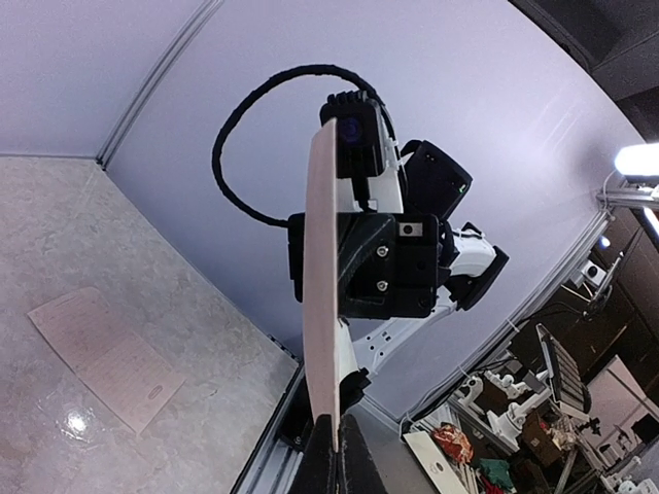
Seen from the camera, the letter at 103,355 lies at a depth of 40.2 centimeters.
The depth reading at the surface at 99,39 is 54.3 centimeters.
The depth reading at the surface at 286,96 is 74.3 centimeters.
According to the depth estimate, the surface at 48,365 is 32.3 centimeters from the camera.
